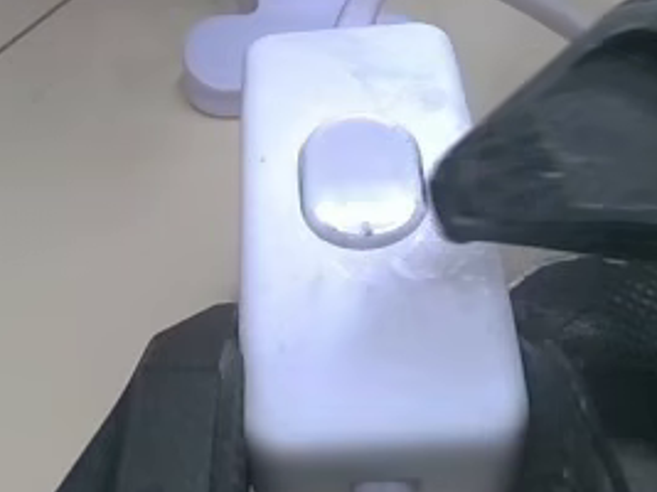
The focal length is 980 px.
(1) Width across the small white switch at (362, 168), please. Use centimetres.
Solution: 1 centimetre
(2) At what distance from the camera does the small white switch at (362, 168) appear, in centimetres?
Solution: 9 centimetres
